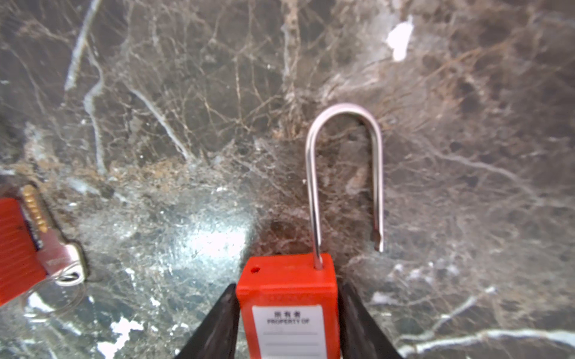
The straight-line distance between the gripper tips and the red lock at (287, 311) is 17 millimeters.
